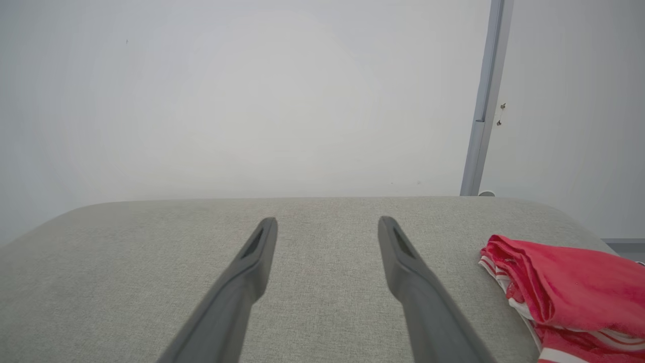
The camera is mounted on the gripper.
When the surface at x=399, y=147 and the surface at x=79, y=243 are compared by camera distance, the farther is the surface at x=399, y=147.
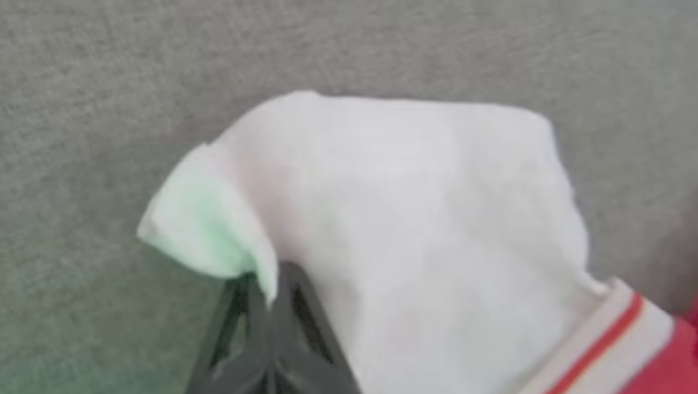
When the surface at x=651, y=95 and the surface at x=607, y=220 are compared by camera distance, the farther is the surface at x=651, y=95.
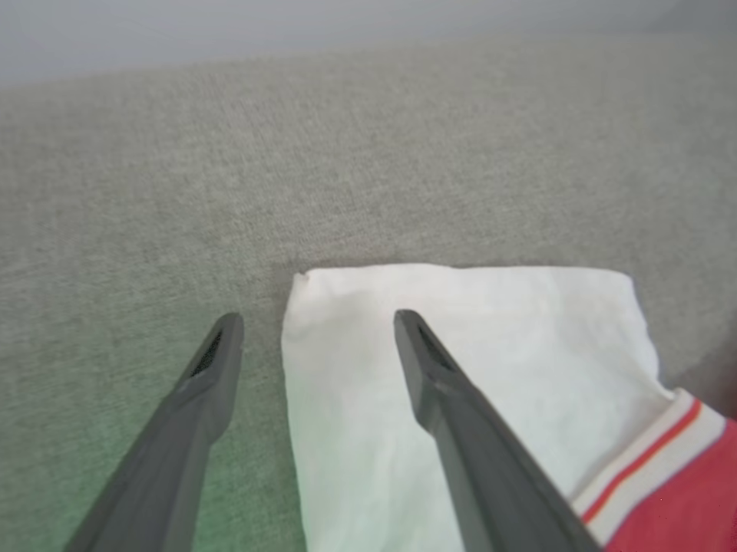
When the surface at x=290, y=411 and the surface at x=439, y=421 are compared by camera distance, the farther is the surface at x=290, y=411.
